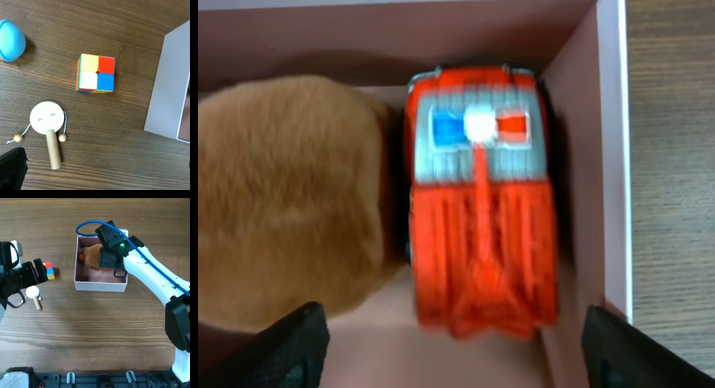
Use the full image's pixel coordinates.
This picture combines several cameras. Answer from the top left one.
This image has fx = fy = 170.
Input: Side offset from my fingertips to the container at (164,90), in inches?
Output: It's 3.6 in to the right.
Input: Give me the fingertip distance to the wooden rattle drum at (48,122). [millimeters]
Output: Distance is 189 mm.
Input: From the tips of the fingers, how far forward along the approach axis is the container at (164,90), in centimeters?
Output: Approx. 19.0 cm.
